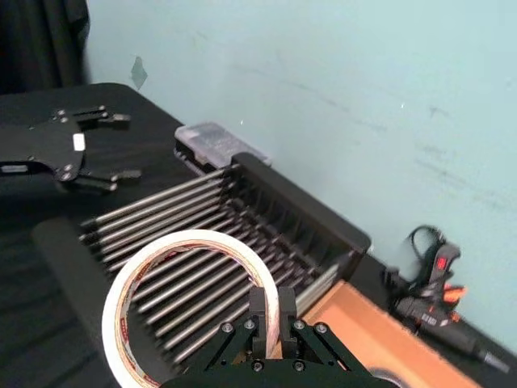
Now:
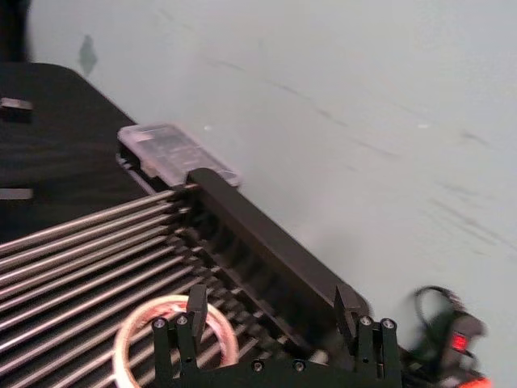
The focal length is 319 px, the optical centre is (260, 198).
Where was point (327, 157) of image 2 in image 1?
[336, 135]
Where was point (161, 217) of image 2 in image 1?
[214, 191]
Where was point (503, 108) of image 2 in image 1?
[455, 87]
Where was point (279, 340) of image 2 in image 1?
[307, 272]
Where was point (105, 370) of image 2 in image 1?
[191, 287]
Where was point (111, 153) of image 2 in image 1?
[169, 149]
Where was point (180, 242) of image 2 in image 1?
[230, 209]
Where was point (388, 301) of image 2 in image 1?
[393, 244]
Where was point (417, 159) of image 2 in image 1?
[401, 130]
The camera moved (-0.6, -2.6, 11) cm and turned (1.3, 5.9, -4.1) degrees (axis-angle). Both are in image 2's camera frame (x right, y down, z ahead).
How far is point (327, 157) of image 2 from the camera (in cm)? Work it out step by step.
Same point in image 1: (336, 135)
Lens distortion: small
Without the rotation = (336, 135) rotated by (-1.3, -5.9, 4.1) degrees = (306, 148)
Shift in x = 306 − 327 = -21 px
Pixels from centre = 306 − 260 = 46 px
Depth = (focal length × move right − pixels from centre × move ahead) ÷ shift = (319 × (-0.6) − 46 × 11) ÷ (-21) = (-191.4 − 506) ÷ (-21) = -697.4 ÷ (-21) = 33.2 cm
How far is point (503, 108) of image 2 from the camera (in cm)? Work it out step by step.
Same point in image 1: (455, 87)
Lens distortion: small
Without the rotation = (455, 87) rotated by (-1.3, -5.9, 4.1) degrees = (418, 113)
Shift in x = 418 − 503 = -85 px
Pixels from centre = 418 − 260 = 158 px
Depth = (focal length × move right − pixels from centre × move ahead) ÷ shift = (319 × (-0.6) − 158 × 11) ÷ (-85) = (-191.4 − 1738) ÷ (-85) = -1929.4 ÷ (-85) = 22.7 cm
